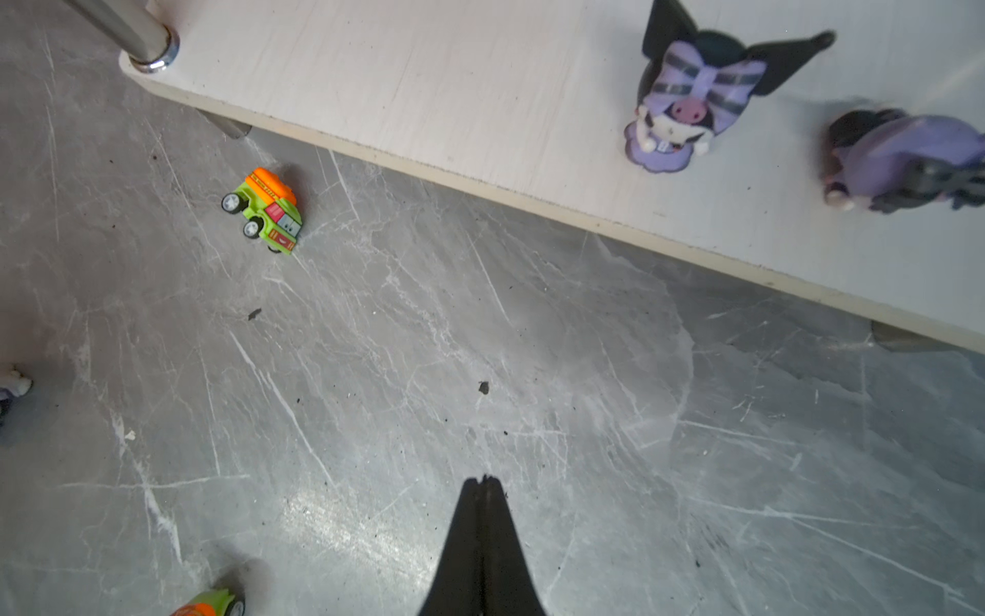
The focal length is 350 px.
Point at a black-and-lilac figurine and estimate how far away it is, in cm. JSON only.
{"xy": [703, 78], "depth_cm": 11.2}
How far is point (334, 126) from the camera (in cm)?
18.4
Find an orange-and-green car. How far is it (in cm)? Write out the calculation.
Pixel: (264, 199)
Opposite edges: (245, 234), (293, 193)
Size in pixels = √((293 − 245)² + (234 − 193)²) = 63 px
Real size ≈ 4.0 cm
Distance from the camera = focal length × real size / size in pixels = 350 × 4.0 / 63 = 22.2 cm
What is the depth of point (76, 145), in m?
0.28
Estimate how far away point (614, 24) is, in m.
0.18
